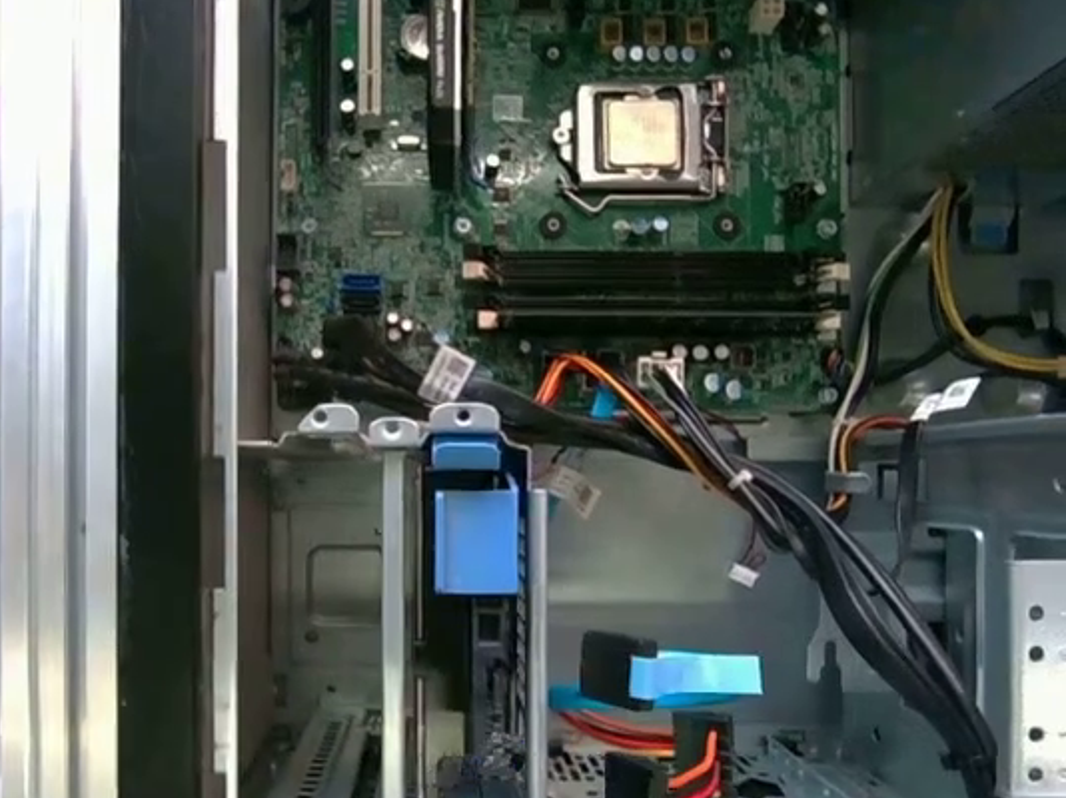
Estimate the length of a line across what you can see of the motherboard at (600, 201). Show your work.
True span ~ 24.3 cm
Edge pixels: (278, 197), (840, 205)
Span in pixels = sqrt((840 - 278)**2 + (205 - 197)**2) = 562 px
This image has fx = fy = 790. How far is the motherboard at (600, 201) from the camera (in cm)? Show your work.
Distance from the camera = focal length * true span / span in pixels = 790 * 24.3 / 562 = 34.2 cm
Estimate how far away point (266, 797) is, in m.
0.25
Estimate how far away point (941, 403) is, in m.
0.27
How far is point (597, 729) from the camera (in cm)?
25.1
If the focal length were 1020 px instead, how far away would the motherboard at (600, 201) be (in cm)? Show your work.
Distance from the camera = focal length * true span / span in pixels = 1020 * 24.3 / 562 = 44.1 cm
